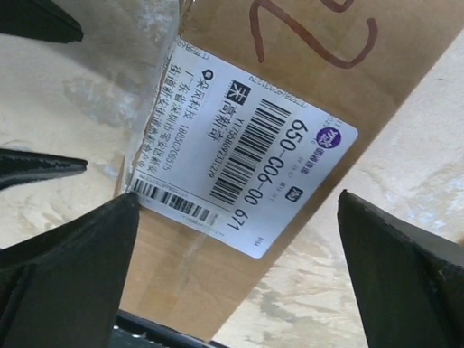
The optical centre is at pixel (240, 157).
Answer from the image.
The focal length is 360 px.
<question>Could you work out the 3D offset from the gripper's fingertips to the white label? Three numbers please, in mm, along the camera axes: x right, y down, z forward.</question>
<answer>(1, -20, -22)</answer>
